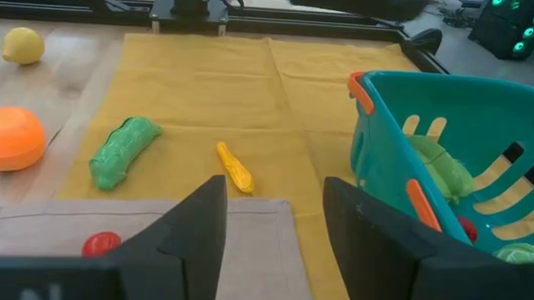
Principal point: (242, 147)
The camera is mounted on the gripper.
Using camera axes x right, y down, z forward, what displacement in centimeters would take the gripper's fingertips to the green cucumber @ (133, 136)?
[-10.7, -2.5, 18.8]
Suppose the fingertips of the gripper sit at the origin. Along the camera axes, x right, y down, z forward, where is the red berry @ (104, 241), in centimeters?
[-10.3, 4.7, 11.2]
